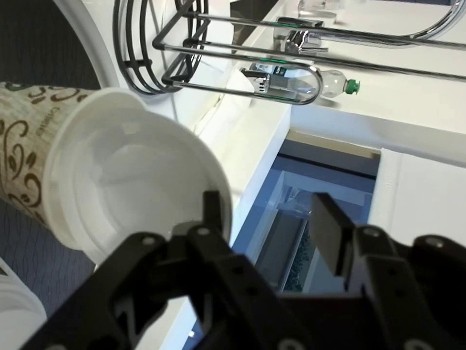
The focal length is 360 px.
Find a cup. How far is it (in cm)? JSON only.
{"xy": [89, 161], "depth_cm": 17.9}
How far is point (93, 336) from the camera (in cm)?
8.0
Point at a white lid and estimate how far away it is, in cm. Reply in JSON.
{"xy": [134, 171], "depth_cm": 18.3}
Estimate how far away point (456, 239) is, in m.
0.626
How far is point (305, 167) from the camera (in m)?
0.885
